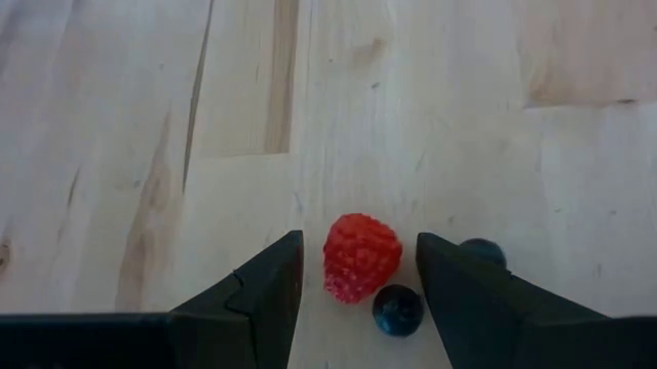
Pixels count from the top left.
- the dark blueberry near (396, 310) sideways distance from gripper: Right by 0.009 meters
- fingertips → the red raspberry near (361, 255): 0.013 meters
